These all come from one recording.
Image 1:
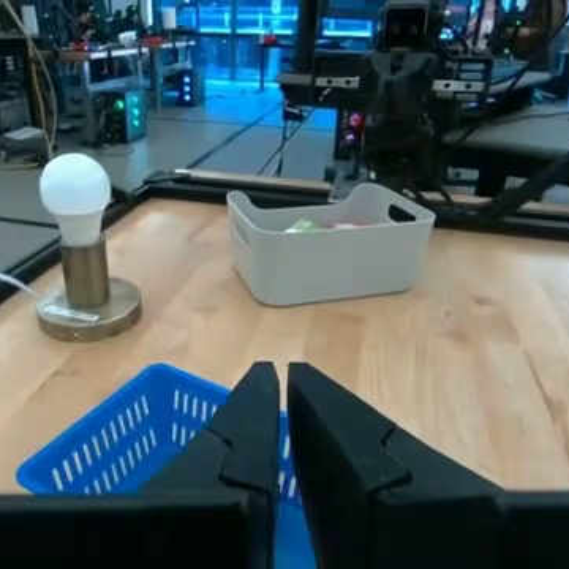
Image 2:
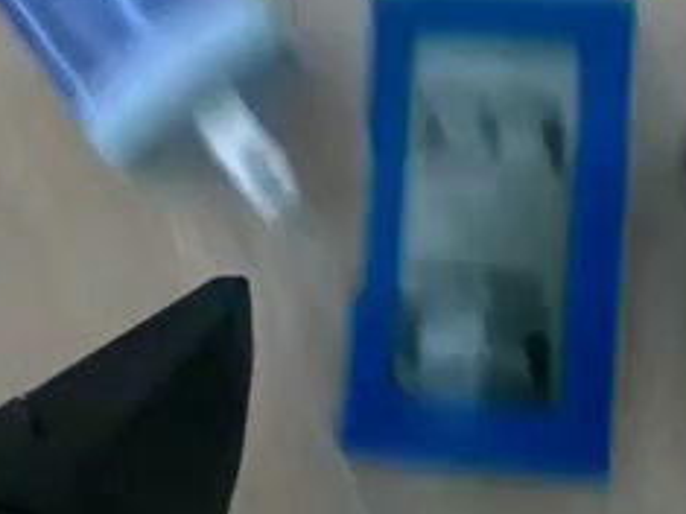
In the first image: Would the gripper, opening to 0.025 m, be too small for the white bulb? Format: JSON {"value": true}
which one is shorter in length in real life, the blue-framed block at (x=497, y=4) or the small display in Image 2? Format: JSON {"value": "small display"}
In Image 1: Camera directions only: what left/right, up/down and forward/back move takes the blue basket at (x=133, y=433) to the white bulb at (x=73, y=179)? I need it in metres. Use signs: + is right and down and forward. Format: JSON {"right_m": -0.075, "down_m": -0.192, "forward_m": 0.118}
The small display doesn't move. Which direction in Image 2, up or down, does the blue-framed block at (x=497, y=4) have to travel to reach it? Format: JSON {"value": "down"}
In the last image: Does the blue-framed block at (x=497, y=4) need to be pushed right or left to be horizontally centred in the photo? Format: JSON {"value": "left"}
